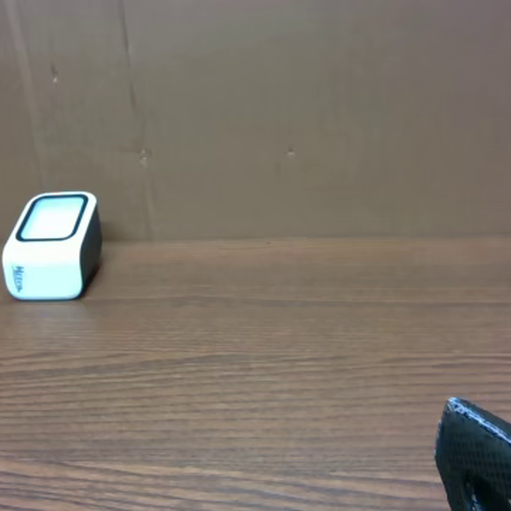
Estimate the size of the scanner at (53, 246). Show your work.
Physical size ≈ 10.9 cm
Opposite edges: (4, 246), (101, 246)
Size in the image = 101 − 4 = 97 px
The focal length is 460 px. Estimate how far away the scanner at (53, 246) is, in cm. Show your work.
Depth = focal length × physical size / size in the image = 460 × 10.9 / 97 = 51.7 cm
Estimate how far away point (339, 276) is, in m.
0.523
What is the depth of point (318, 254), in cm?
57.6
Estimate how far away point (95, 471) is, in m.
0.305
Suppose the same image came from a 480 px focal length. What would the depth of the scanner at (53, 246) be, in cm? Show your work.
Depth = focal length × physical size / size in the image = 480 × 10.9 / 97 = 53.9 cm
